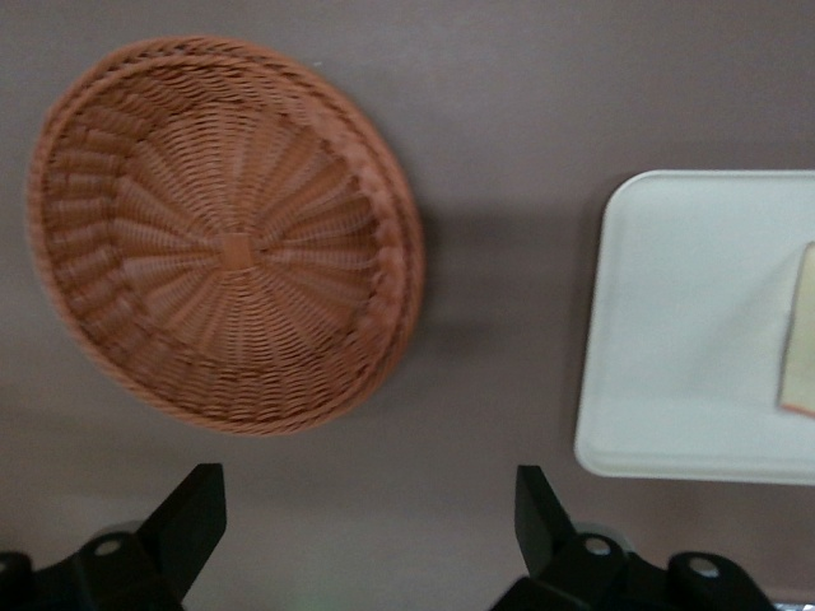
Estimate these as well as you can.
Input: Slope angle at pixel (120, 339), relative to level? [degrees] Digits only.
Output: 61
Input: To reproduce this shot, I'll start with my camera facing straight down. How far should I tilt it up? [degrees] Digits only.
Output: 21
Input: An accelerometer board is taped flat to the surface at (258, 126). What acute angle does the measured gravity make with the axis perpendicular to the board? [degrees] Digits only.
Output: 1
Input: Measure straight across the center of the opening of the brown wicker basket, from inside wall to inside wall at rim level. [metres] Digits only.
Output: 0.27
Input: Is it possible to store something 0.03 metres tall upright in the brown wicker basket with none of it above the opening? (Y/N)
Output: Y
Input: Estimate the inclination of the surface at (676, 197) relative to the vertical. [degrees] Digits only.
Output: 90
